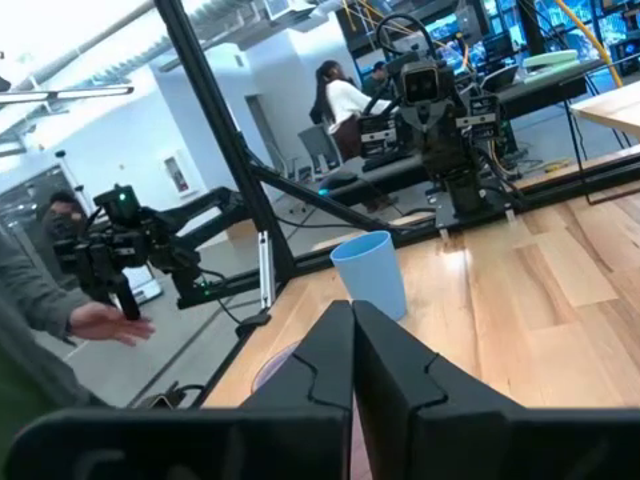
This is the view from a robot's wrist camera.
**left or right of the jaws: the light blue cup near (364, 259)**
Easy: right.

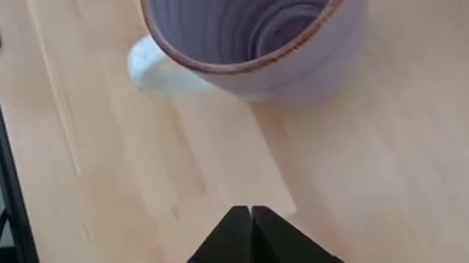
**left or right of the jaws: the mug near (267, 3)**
Easy: right.

